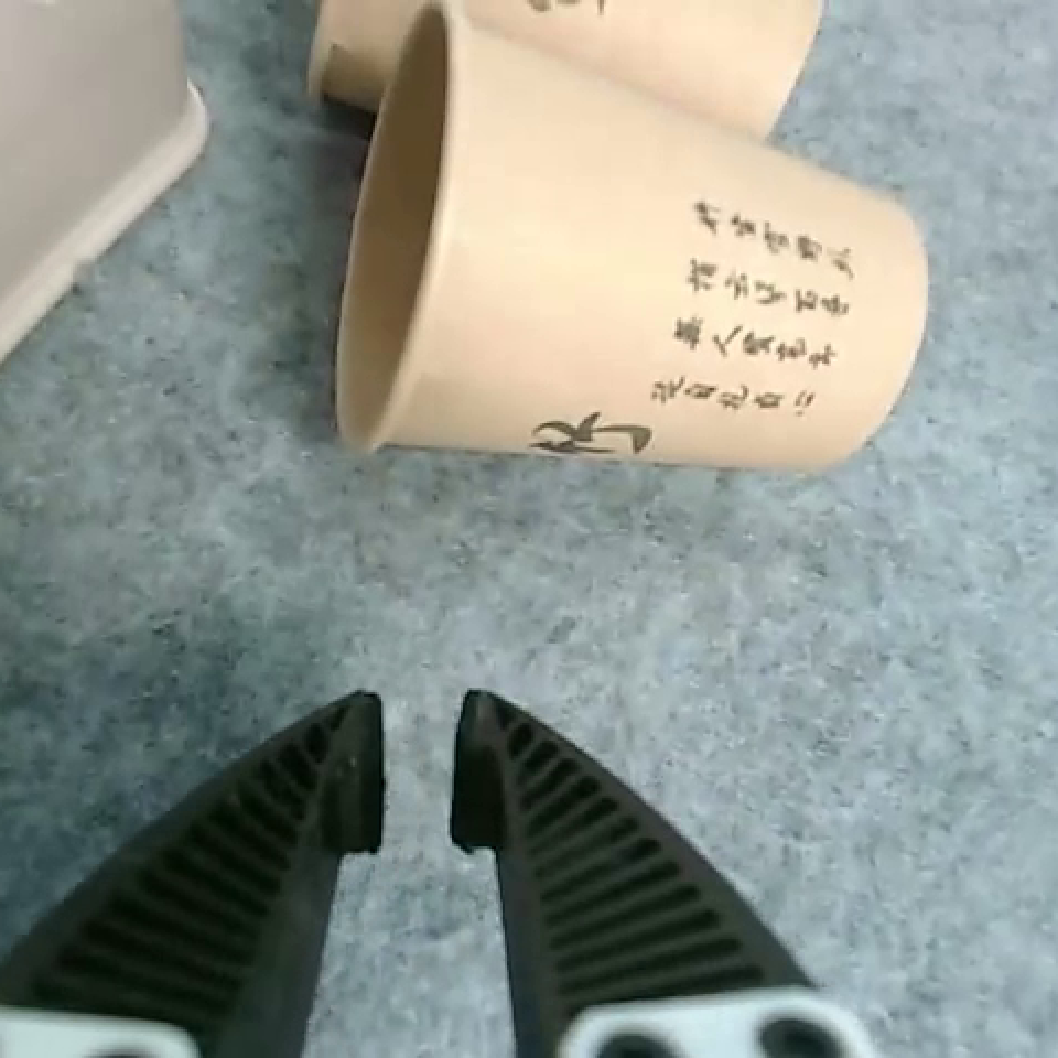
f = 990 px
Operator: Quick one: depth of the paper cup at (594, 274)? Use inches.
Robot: Approximately 5.6 inches
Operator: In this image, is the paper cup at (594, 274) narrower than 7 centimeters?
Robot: Yes
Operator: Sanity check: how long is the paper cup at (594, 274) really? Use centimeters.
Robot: Approximately 10.3 centimeters
